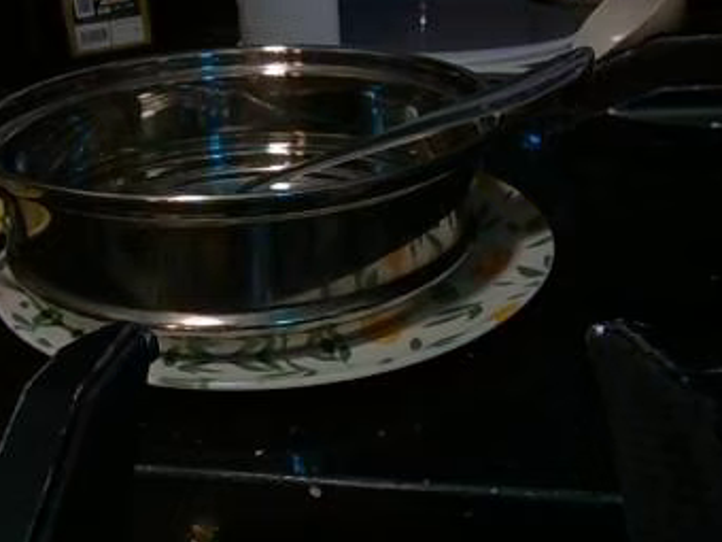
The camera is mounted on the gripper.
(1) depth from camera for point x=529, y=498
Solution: I'd estimate 210 millimetres.
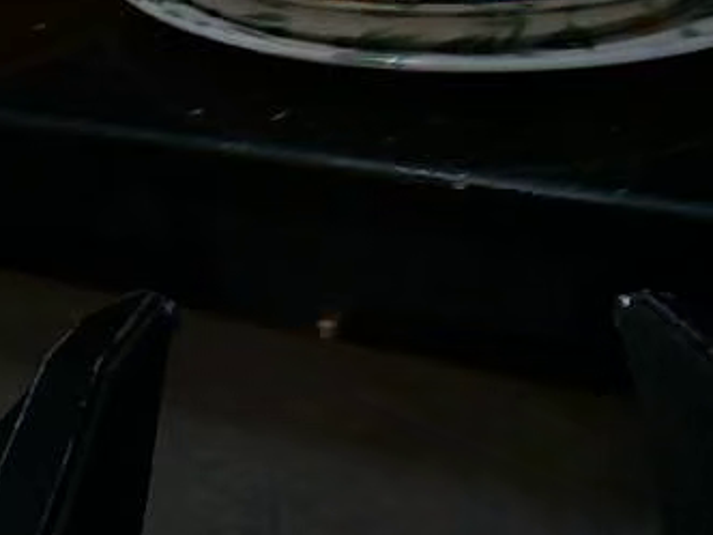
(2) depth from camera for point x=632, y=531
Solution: I'd estimate 219 millimetres.
